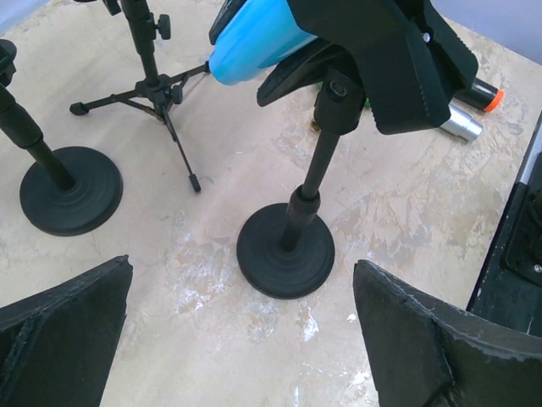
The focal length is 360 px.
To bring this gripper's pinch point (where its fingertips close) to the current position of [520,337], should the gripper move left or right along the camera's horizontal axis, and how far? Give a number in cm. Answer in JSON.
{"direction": "right", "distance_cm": 6.3}

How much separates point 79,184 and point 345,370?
35.3 cm

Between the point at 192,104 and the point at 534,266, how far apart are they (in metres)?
0.47

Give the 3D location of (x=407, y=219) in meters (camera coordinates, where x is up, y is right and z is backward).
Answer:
(-0.019, 0.169, -0.453)

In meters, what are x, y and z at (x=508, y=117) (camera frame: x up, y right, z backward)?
(0.126, 0.350, -0.540)

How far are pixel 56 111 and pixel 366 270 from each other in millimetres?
472

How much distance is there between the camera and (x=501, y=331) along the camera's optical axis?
0.260ft

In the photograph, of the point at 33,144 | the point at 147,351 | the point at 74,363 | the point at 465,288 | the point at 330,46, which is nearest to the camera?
the point at 74,363

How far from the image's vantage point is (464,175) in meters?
0.49

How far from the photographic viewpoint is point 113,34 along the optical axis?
519mm

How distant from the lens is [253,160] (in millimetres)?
461

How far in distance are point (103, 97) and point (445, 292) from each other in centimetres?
49.0

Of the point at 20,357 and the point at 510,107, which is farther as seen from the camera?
the point at 510,107

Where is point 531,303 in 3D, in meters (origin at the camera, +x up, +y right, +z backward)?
(-0.115, 0.299, -0.420)

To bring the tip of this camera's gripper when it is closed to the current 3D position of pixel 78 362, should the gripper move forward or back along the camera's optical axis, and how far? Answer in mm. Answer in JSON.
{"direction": "back", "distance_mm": 46}

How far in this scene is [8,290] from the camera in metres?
0.37

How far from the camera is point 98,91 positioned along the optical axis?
0.48 meters

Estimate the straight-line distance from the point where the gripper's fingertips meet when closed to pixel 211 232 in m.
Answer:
0.28

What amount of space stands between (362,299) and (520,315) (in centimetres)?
38.3

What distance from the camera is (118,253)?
395 mm

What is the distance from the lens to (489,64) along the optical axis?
0.58 m

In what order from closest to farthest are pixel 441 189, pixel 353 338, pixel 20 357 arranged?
pixel 20 357, pixel 353 338, pixel 441 189

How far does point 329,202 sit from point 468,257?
18.0 centimetres

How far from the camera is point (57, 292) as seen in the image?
0.326ft

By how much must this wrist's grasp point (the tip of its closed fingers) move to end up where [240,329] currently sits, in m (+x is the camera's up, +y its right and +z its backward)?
(-0.106, -0.021, -0.231)

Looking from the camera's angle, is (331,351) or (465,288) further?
(465,288)

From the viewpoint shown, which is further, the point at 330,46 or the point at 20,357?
the point at 330,46
